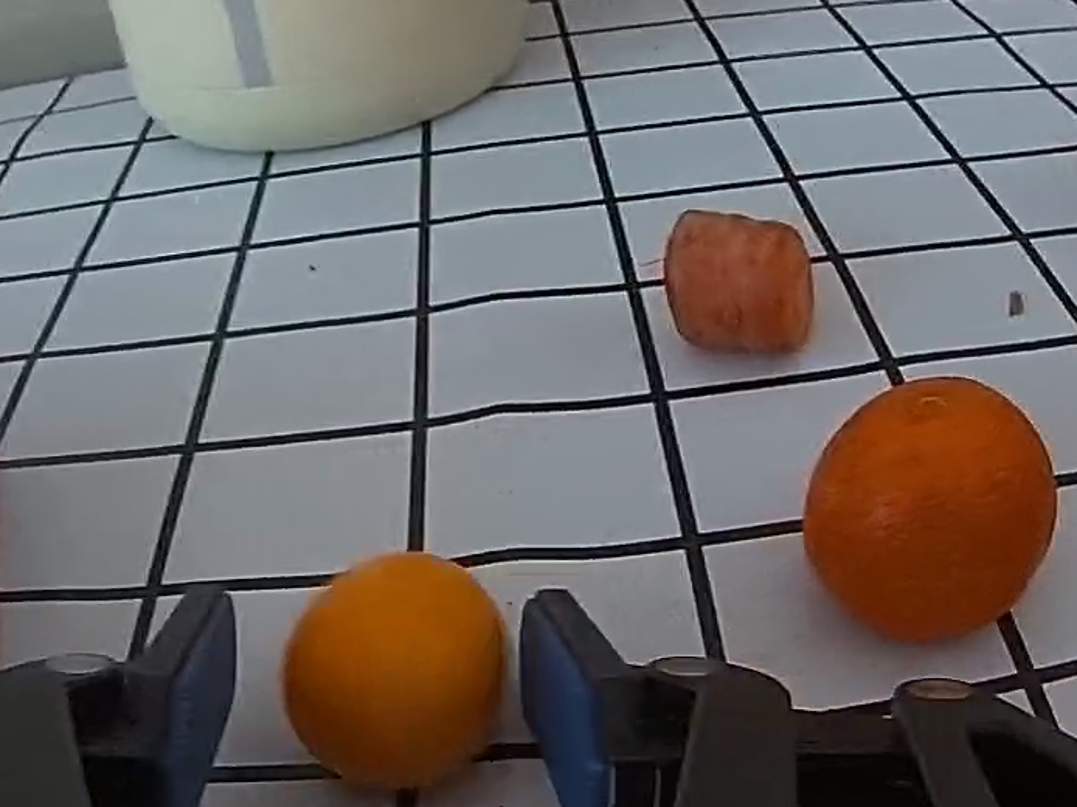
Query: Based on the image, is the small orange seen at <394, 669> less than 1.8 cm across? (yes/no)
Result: no
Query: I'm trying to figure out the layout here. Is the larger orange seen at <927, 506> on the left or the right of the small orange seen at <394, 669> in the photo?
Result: right
